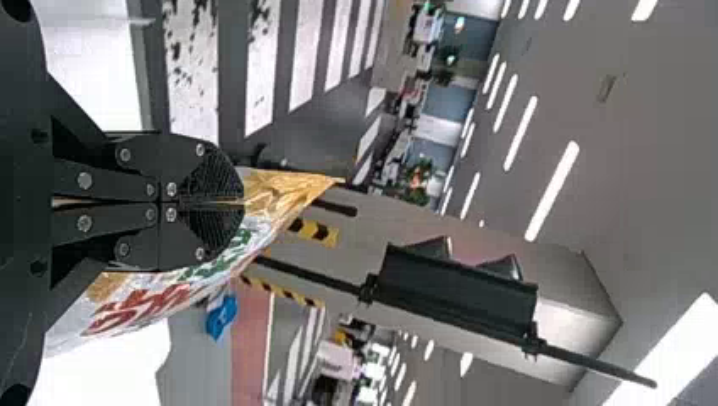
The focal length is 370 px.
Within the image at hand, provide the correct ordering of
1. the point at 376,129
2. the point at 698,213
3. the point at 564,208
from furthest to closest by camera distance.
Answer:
the point at 376,129 → the point at 564,208 → the point at 698,213

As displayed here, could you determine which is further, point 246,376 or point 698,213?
point 246,376

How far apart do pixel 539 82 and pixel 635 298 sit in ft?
15.151

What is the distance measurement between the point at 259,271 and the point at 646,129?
10.028ft

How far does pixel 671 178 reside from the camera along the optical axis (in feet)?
7.333

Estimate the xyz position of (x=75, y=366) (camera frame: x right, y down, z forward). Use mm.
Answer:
(-478, 279, 613)

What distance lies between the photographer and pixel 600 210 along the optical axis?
2939 mm

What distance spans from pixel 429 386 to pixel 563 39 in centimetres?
669.4

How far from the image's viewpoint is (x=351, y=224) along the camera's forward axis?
109.47 inches

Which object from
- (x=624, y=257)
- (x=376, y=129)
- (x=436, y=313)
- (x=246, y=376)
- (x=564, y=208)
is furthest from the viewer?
(x=376, y=129)

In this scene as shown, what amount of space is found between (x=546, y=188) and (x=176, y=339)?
3983mm

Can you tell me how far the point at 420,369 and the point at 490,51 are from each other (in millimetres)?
10811

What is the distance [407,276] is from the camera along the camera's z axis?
1.731 meters

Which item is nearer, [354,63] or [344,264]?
[344,264]

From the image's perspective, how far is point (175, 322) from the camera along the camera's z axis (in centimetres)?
233.3

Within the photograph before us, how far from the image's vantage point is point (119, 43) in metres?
0.522

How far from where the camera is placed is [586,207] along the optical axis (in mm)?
3180

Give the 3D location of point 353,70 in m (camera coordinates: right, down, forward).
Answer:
(-0.083, -1.769, 4.937)

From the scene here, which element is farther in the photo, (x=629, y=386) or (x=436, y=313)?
(x=629, y=386)

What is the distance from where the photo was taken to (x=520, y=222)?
476.8 centimetres

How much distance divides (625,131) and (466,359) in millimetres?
4018

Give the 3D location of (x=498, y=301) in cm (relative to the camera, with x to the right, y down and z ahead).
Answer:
(63.7, 46.1, 167.1)

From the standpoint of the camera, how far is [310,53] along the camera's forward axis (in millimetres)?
3292
